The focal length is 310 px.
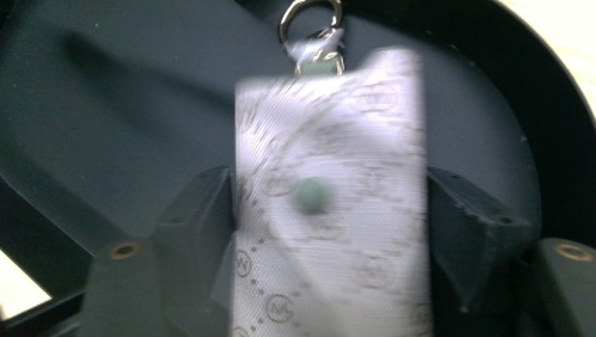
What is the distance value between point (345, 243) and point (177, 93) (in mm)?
106

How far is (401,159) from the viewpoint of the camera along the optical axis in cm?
7.7

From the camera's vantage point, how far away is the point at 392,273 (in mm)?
78

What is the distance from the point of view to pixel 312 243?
0.081 m

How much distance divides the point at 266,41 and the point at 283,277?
0.321ft

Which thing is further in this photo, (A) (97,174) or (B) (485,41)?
(A) (97,174)

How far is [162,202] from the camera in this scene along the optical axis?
0.443 feet

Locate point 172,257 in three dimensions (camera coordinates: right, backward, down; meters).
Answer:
(-0.027, -0.066, 0.020)

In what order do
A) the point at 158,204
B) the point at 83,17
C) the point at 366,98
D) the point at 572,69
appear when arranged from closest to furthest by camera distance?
1. the point at 366,98
2. the point at 572,69
3. the point at 158,204
4. the point at 83,17

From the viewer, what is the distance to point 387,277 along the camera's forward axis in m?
0.079

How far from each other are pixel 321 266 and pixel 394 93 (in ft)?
0.157

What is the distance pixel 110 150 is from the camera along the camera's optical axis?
0.147 metres

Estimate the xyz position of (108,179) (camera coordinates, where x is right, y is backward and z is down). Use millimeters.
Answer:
(-90, -145, 5)

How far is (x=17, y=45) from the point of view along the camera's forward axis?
175 millimetres

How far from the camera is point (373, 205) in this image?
0.256 ft

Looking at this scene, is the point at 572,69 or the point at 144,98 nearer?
the point at 572,69

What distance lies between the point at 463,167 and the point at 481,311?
5.2cm
